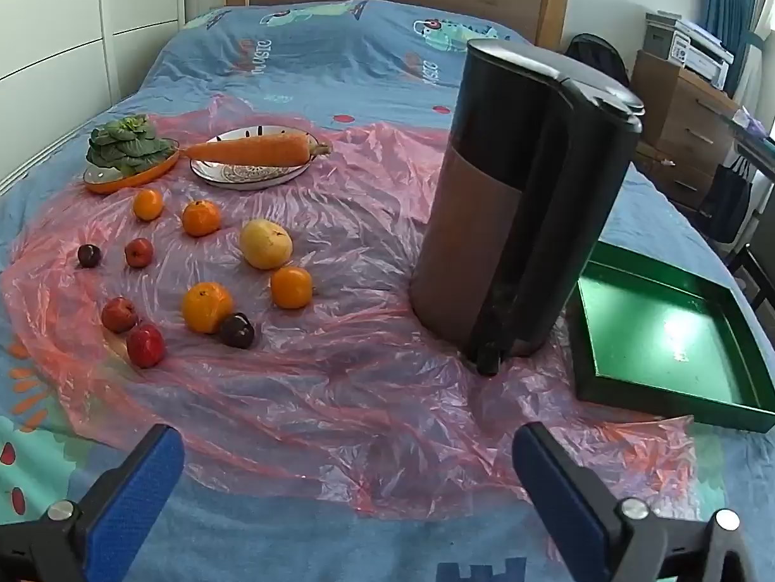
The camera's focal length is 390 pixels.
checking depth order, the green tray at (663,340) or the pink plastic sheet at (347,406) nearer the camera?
pink plastic sheet
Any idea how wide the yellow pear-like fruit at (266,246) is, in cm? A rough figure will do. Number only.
5
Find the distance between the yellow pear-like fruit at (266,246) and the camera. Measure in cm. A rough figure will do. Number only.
36
